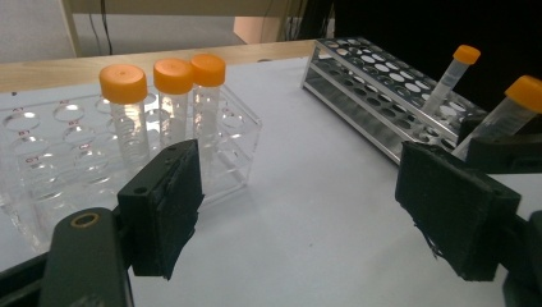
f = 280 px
Tell me the distance from the viewpoint to pixel [255, 219]. In cm, please.
23cm

How far from the camera would you say pixel [370, 140] is? In cm, please.
34cm

Which of these is closer to the viewer: pixel [188, 36] or pixel [327, 117]?
Pixel [327, 117]

